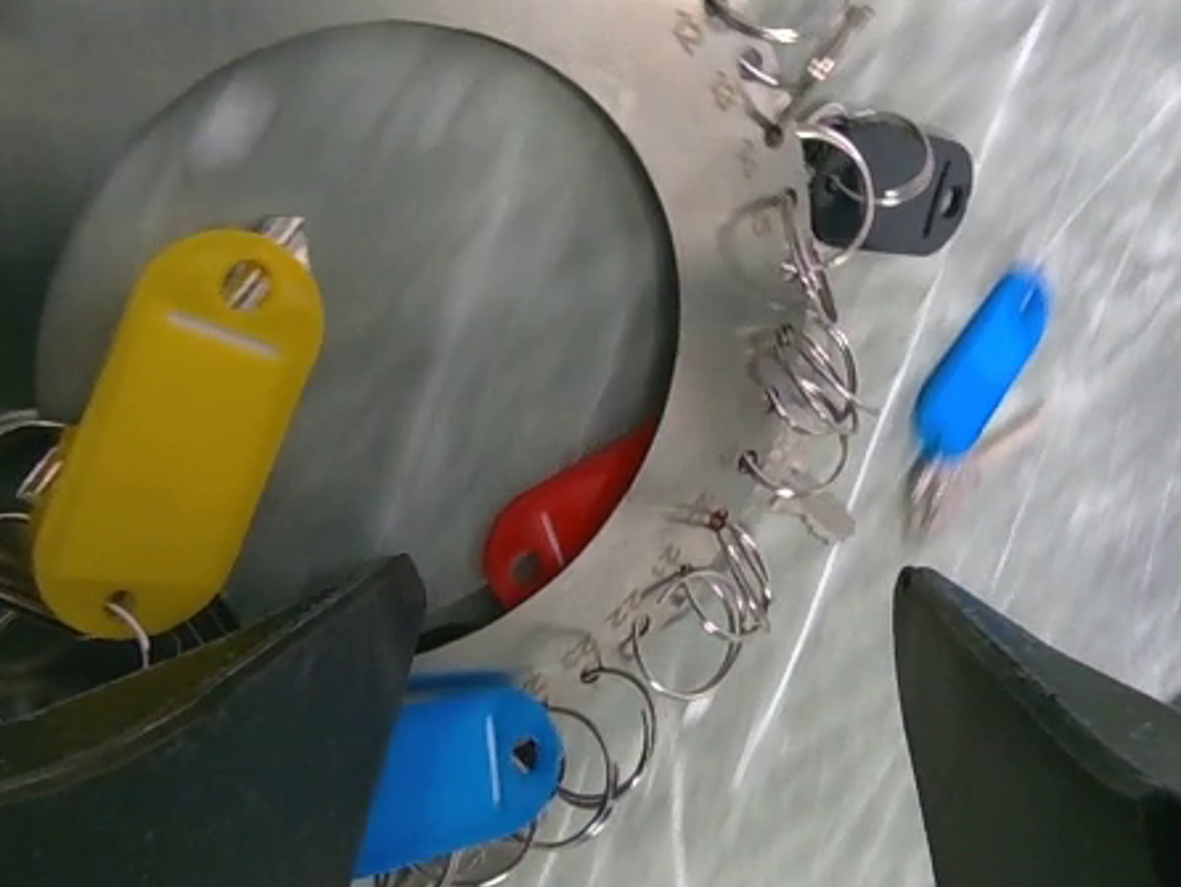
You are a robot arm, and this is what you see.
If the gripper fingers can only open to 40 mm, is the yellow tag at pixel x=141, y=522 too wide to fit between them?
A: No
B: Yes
A

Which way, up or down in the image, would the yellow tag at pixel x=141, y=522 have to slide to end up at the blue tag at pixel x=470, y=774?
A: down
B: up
A

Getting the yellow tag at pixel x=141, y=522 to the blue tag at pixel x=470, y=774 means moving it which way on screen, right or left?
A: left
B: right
B

